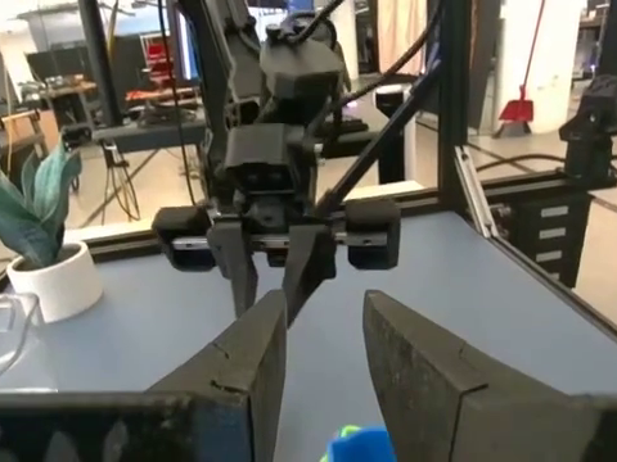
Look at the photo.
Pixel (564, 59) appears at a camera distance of 375 centimetres.
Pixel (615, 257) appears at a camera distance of 212 centimetres.
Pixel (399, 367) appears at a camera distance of 8 centimetres.
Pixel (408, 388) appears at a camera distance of 8 centimetres.
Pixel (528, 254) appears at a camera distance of 75 centimetres.
